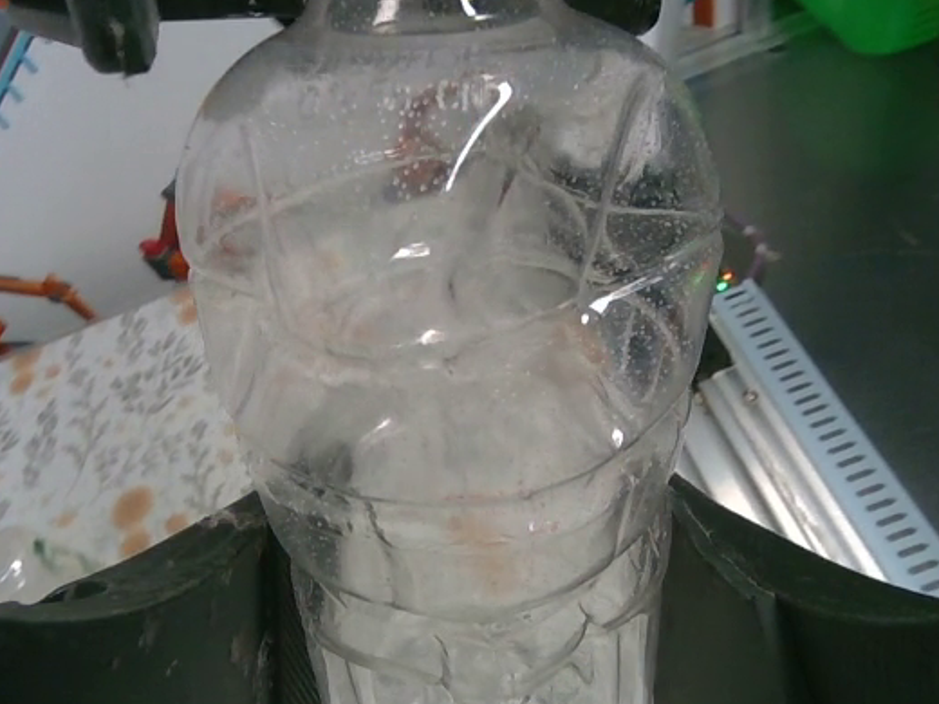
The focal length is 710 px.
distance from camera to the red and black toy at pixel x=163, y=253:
32.1 in
